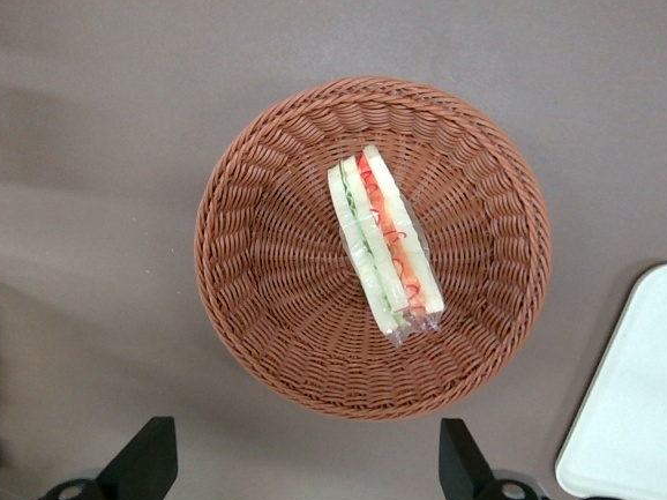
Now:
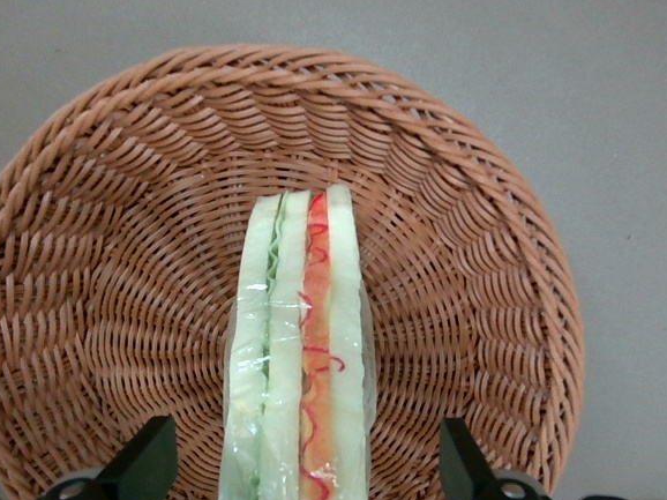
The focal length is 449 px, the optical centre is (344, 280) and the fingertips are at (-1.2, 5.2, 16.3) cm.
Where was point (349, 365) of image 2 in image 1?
[408, 233]
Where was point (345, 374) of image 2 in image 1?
[408, 238]
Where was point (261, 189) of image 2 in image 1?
[325, 165]
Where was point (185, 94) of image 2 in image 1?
[272, 132]
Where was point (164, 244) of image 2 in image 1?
[283, 218]
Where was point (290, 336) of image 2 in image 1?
[374, 231]
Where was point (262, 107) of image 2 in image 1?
[312, 121]
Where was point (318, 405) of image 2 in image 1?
[399, 255]
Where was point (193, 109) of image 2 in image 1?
[277, 138]
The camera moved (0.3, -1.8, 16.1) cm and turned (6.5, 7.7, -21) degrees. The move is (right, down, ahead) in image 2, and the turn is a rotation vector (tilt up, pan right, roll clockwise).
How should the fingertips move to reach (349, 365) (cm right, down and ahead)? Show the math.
Same point in image 1: (408, 233)
Lens distortion: small
Corrected for the turn = (408, 233) rotated by (-6.5, -7.7, 21) degrees = (352, 298)
Disparity in y = 298 − 365 = -67 px
Pixels from centre = 298 − 280 = 18 px
Depth = (focal length × move down − pixels from centre × move ahead) ÷ disparity = (449 × (-1.8) − 18 × 16.1) ÷ (-67) = (-808.2 − 289.8) ÷ (-67) = -1098 ÷ (-67) = 16.4 cm
Right of the camera = (x − centre x) × depth ÷ focal length = (349 − 344) × 16.4 ÷ 449 = 0.2 cm
Down from the camera = (y − centre y) × depth ÷ focal length = (365 − 280) × 16.4 ÷ 449 = 3.1 cm
Offset = (right, down, depth) − fingertips = (0.2, 3.1, 16.4) − (-1.2, 5.2, 16.3) = (1.4, -2.1, 0.1) cm
Would the fingertips close on that exact spot? no
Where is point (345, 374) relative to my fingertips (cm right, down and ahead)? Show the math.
Same point in image 1: (408, 238)
Lens distortion: small
Corrected for the turn = (408, 238) rotated by (-6.5, -7.7, 21) degrees = (350, 303)
Disparity in y = 303 − 374 = -71 px
Pixels from centre = 303 − 280 = 23 px
Depth = (focal length × move down − pixels from centre × move ahead) ÷ disparity = (449 × (-1.8) − 23 × 16.1) ÷ (-71) = (-808.2 − 370.3) ÷ (-71) = -1178.5 ÷ (-71) = 16.6 cm
Right of the camera = (x − centre x) × depth ÷ focal length = (345 − 344) × 16.6 ÷ 449 = 0.0 cm
Down from the camera = (y − centre y) × depth ÷ focal length = (374 − 280) × 16.6 ÷ 449 = 3.5 cm
Offset = (right, down, depth) − fingertips = (0.0, 3.5, 16.6) − (-1.2, 5.2, 16.3) = (1.2, -1.7, 0.3) cm
Would the fingertips close on that exact spot? maybe
